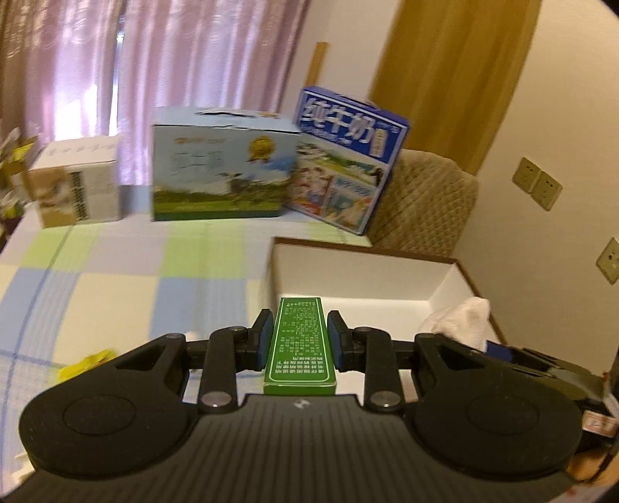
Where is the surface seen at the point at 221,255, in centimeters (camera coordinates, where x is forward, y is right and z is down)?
(50.8, -14.5, 1.6)

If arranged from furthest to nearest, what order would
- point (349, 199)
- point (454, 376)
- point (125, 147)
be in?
point (125, 147), point (349, 199), point (454, 376)

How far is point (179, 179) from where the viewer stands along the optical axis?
48.6 centimetres

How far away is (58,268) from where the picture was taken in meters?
0.36

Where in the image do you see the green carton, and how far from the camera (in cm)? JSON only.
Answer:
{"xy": [300, 341], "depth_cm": 11.5}

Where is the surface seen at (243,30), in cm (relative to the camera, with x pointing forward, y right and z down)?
(103.8, -27.1, -99.3)

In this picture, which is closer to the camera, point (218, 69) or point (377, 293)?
point (377, 293)

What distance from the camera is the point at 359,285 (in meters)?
0.48

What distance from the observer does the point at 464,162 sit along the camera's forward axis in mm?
803

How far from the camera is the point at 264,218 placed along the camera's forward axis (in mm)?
629

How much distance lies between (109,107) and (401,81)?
1.30 meters

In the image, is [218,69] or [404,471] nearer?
[404,471]

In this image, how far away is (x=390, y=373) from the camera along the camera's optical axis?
0.07 metres

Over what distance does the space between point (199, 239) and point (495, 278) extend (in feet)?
2.86

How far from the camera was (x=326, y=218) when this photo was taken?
66.8cm

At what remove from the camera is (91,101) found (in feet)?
3.31

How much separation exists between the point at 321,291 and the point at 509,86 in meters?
0.87

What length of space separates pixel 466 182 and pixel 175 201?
826mm
